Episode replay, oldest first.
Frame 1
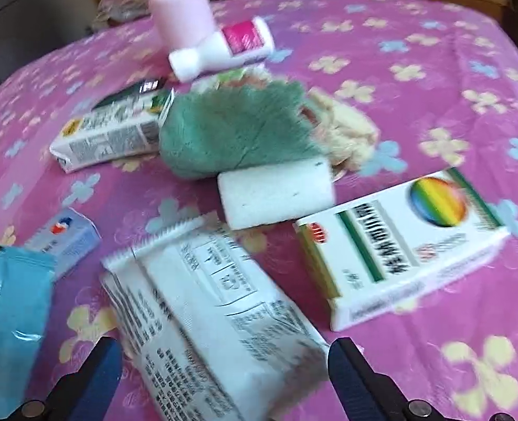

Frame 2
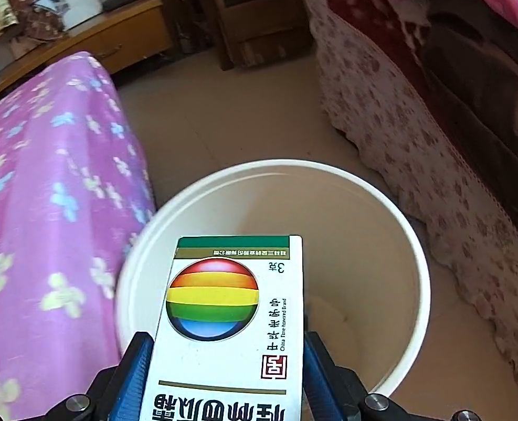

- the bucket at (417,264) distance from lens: 23.4 centimeters
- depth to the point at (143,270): 28.7 centimeters
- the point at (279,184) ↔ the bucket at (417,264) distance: 16.3 centimeters
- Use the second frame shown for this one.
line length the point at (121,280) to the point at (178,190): 62.3 centimeters
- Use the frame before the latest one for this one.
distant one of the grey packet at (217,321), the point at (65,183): the point at (65,183)
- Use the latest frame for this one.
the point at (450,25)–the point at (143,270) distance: 44.7 centimeters
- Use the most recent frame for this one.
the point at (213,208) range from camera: 34.7 centimeters
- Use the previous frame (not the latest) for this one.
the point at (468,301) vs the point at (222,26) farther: the point at (222,26)
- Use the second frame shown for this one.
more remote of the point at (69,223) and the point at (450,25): the point at (450,25)
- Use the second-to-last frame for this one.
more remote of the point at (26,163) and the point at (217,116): the point at (26,163)
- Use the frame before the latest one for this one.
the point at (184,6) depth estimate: 30.1 centimeters
